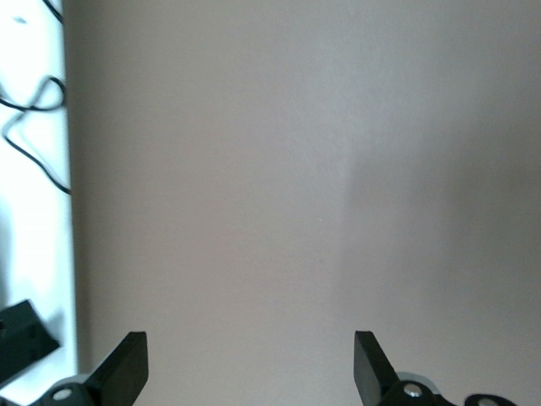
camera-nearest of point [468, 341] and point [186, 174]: point [468, 341]
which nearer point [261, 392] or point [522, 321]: point [522, 321]
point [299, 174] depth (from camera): 14 in
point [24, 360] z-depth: 17 in
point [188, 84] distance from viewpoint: 15 in
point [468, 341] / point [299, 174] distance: 9 in
